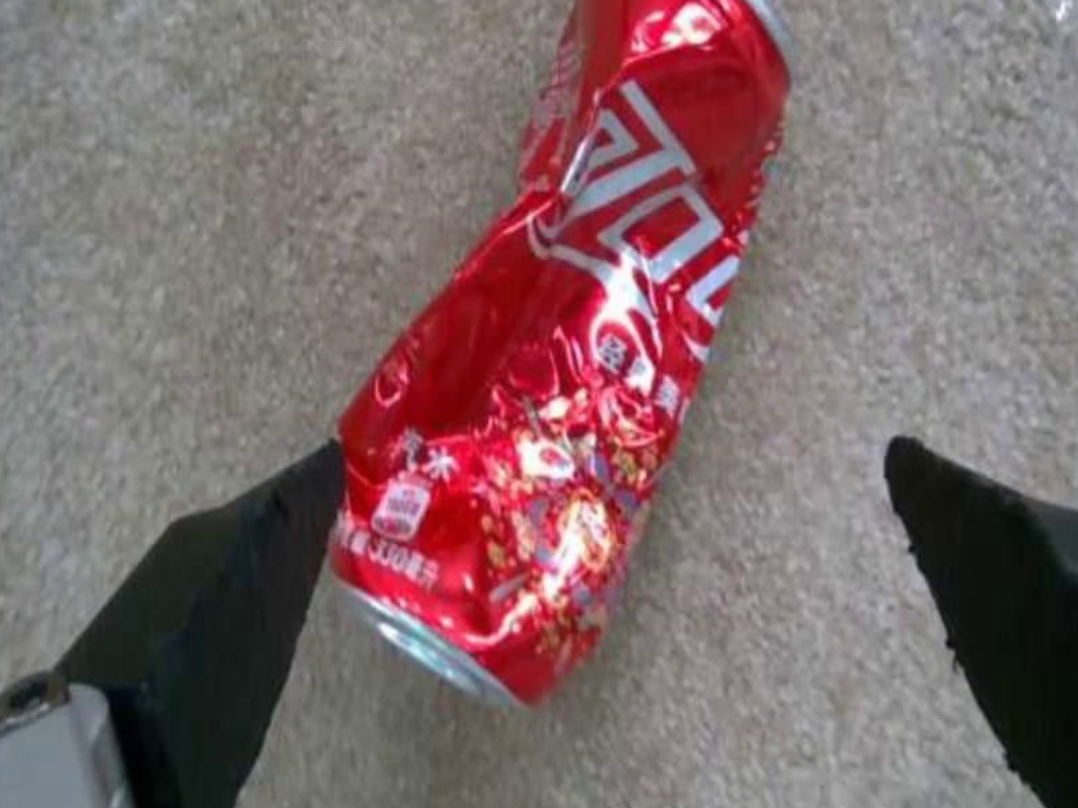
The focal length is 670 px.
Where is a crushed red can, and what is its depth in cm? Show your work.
Position in the image: (566, 372)
Edges: (455, 273), (703, 371)
Size in pixels = sqrt((703 - 455)**2 + (371 - 273)**2) = 267 px
True size ~ 6.7 cm
Depth = focal length * true size / size in pixels = 670 * 6.7 / 267 = 16.8 cm
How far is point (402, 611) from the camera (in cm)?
14.3
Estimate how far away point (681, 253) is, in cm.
16.8
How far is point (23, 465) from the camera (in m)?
0.17
